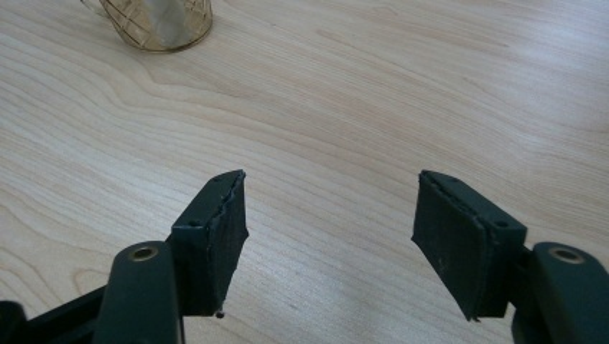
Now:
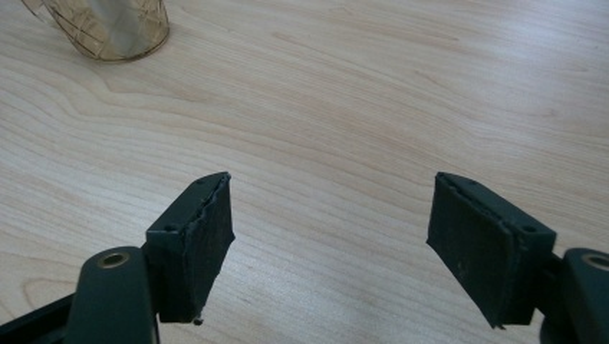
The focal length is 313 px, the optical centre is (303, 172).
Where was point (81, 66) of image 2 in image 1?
[124, 55]
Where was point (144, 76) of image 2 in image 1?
[187, 68]
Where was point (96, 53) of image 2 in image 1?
[141, 43]
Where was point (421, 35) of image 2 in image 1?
[469, 39]
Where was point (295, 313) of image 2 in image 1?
[343, 322]
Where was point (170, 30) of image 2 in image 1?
[213, 22]
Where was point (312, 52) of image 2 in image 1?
[356, 52]
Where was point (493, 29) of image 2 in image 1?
[545, 36]
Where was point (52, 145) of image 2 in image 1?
[98, 134]
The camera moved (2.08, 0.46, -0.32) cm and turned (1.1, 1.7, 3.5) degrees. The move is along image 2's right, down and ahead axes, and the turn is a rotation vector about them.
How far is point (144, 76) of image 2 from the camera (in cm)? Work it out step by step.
Match in image 1: (187, 68)
Lens distortion: small
Corrected for the turn = (187, 68) rotated by (-1.1, -1.7, -3.5) degrees = (171, 81)
Parallax in x = 171 - 144 = 27 px
Pixels from centre = 171 - 303 = -132 px
Depth = (focal length * move right - pixels from centre * move ahead) / parallax = (313 * 2.08 - (-132) * (-0.32)) / 27 = (651.04 - 42.24) / 27 = 608.8 / 27 = 22.5 cm
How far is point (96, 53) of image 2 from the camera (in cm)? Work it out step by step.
Match in image 1: (141, 43)
Lens distortion: small
Corrected for the turn = (141, 43) rotated by (-1.1, -1.7, -3.5) degrees = (123, 58)
Parallax in x = 123 - 96 = 27 px
Pixels from centre = 123 - 303 = -180 px
Depth = (focal length * move right - pixels from centre * move ahead) / parallax = (313 * 2.08 - (-180) * (-0.32)) / 27 = (651.04 - 57.6) / 27 = 593.44 / 27 = 22.0 cm
